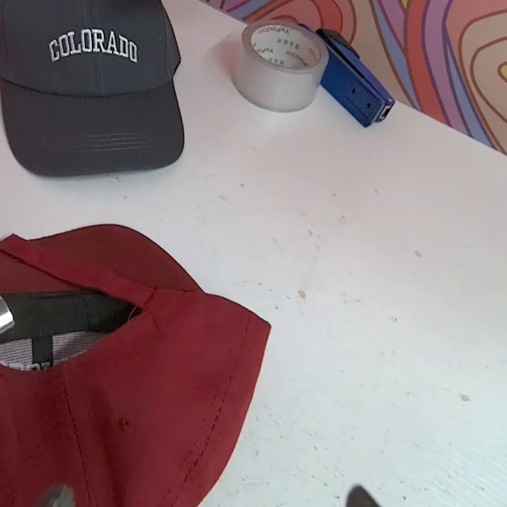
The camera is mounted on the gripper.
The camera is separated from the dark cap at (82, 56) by 40.9 cm.
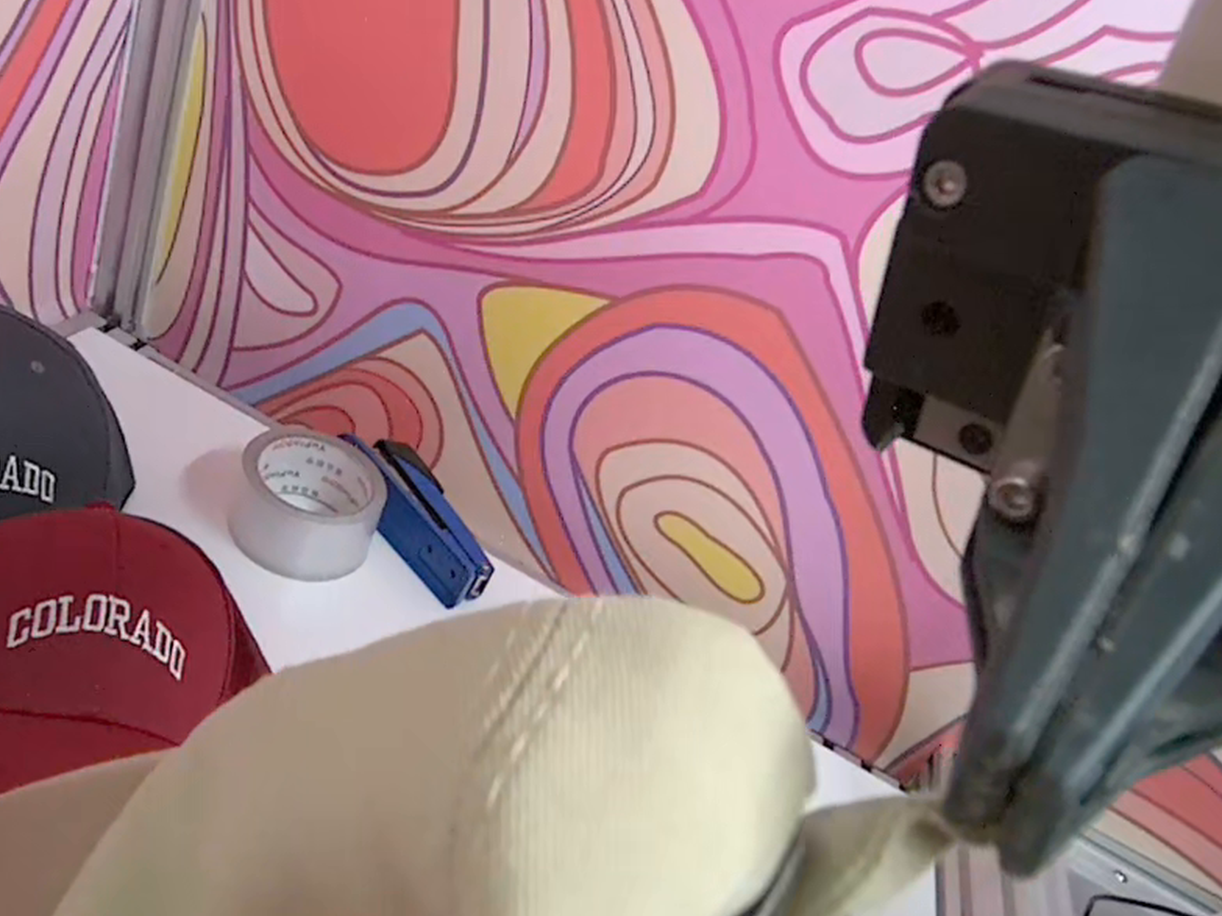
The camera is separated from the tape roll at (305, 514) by 66.2 cm.
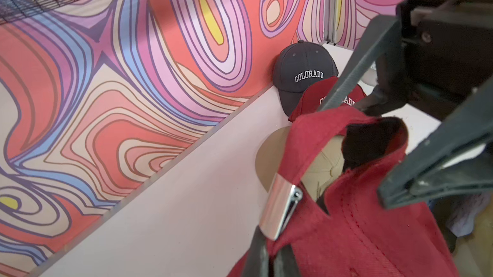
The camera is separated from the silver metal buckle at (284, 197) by 8.4 cm.
